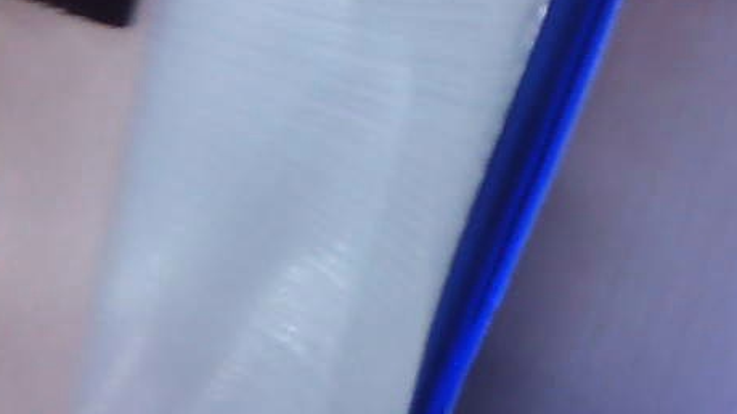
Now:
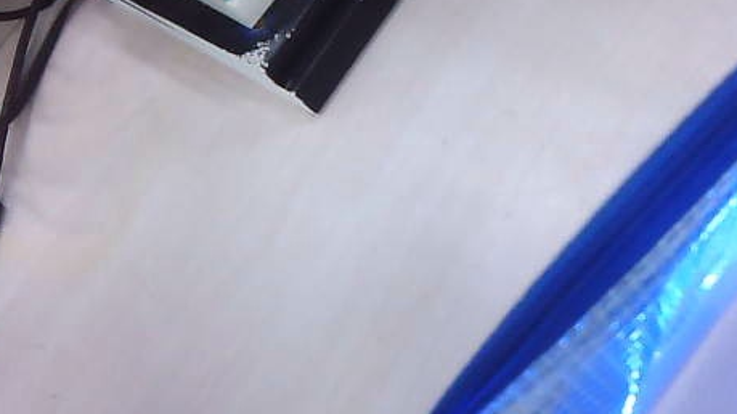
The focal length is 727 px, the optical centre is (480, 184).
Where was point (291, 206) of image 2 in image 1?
[113, 179]
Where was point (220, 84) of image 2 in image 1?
[33, 11]
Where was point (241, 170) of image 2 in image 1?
[63, 134]
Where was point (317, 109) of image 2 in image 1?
[119, 26]
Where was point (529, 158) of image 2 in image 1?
[379, 44]
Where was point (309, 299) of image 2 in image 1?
[142, 319]
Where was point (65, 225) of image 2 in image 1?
out of view
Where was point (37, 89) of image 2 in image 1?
out of view
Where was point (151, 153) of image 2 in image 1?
out of view
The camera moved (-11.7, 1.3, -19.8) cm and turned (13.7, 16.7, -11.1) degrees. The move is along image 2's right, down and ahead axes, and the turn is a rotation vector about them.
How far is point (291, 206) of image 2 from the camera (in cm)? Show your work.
Same point in image 1: (113, 179)
Lens distortion: small
Without the rotation = (113, 179) rotated by (-13.7, -16.7, 11.1) degrees = (-227, 262)
Disparity in x = -227 − 291 = -518 px
Pixels from centre = -227 − 480 = -707 px
Depth = (focal length × move right − pixels from centre × move ahead) / disparity = (727 × (-11.7) − (-707) × (-19.8)) / (-518) = (-8505.9 − 13998.6) / (-518) = -22504.5 / (-518) = 43.4 cm
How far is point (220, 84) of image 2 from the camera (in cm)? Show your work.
Same point in image 1: (33, 11)
Lens distortion: small
Without the rotation = (33, 11) rotated by (-13.7, -16.7, 11.1) degrees = (-260, 45)
Disparity in x = -260 − 220 = -480 px
Pixels from centre = -260 − 480 = -740 px
Depth = (focal length × move right − pixels from centre × move ahead) / disparity = (727 × (-11.7) − (-740) × (-19.8)) / (-480) = (-8505.9 − 14652) / (-480) = -23157.9 / (-480) = 48.2 cm
